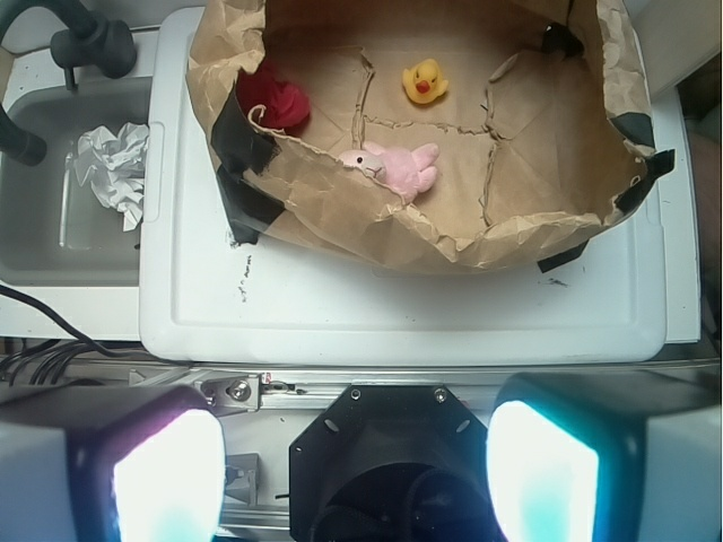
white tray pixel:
(395, 305)
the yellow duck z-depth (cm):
26.9
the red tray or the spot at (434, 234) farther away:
not found
